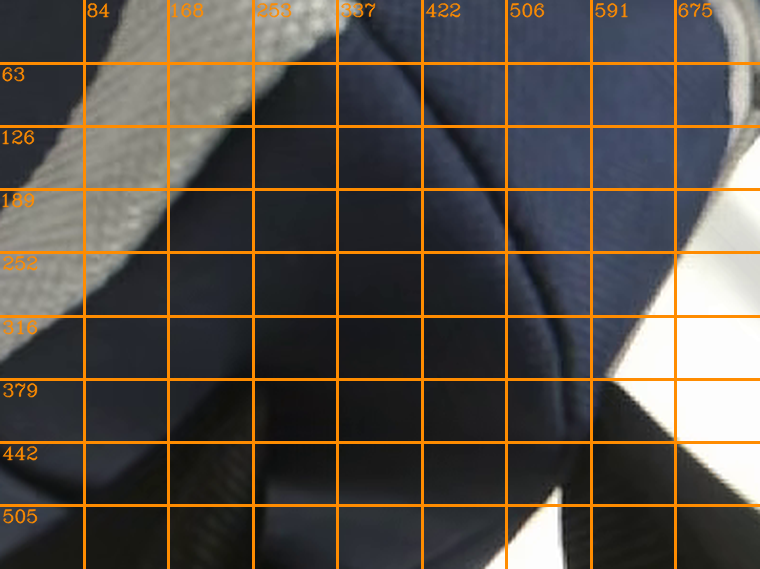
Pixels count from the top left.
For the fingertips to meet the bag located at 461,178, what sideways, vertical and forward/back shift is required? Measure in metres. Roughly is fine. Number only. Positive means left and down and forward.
[0.00, -0.04, -0.01]

